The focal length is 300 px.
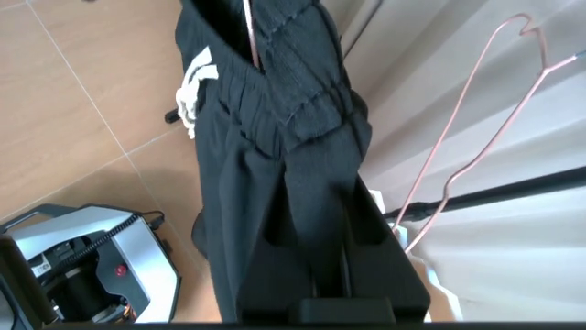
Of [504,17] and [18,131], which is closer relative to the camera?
[504,17]

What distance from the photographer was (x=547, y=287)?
0.895 m

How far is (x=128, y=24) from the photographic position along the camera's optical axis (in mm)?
1328

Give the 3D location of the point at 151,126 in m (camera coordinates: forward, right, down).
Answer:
(1.248, -0.593, -0.168)

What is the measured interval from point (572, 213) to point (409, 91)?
51.4 cm

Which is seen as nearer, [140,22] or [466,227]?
[466,227]

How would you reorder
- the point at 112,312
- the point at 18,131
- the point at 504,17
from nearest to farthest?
the point at 504,17 → the point at 112,312 → the point at 18,131

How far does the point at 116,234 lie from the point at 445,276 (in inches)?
52.19

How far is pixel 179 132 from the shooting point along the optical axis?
50.09 inches

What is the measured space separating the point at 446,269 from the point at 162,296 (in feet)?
3.703

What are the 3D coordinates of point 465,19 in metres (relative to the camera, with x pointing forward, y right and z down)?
(0.663, 0.400, -0.335)

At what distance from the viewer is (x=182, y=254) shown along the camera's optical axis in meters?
1.166

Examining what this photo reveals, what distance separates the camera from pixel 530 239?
0.853 m

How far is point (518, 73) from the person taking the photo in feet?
2.123

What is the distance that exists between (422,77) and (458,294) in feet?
3.343

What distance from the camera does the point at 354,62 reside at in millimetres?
1009

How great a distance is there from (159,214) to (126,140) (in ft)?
1.358

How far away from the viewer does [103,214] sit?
0.937m

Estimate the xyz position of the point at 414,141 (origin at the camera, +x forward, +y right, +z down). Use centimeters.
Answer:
(102.1, 43.0, -8.6)

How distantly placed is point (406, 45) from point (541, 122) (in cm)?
38.0

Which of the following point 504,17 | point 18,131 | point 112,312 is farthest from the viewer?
point 18,131

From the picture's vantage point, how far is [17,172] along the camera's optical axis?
107.9 centimetres

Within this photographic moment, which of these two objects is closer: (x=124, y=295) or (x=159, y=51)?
(x=124, y=295)
